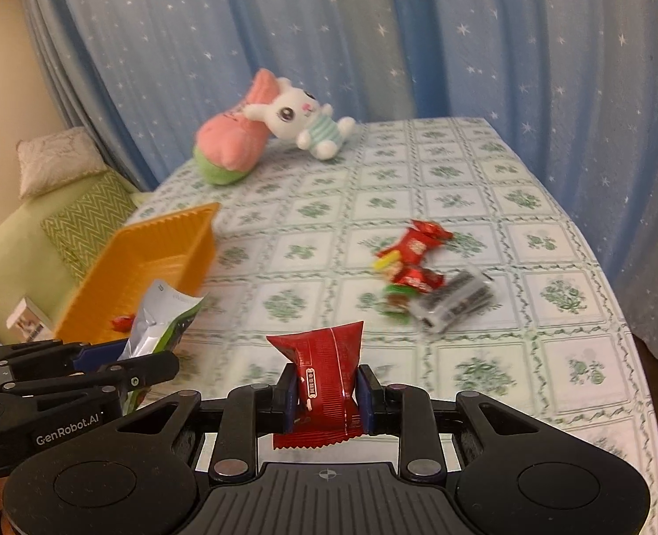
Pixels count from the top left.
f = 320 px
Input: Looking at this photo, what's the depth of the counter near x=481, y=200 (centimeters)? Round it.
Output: The counter near x=481, y=200 sits about 42 cm away.
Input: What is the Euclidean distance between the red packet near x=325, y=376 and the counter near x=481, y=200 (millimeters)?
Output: Looks like 386 mm.
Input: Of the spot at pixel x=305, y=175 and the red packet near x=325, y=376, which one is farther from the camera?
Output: Farther: the spot at pixel x=305, y=175
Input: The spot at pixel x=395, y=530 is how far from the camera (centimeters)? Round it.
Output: About 4 cm from the camera.
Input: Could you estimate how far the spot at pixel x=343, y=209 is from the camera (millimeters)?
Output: Around 461 mm.
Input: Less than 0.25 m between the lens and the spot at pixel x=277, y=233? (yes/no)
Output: no
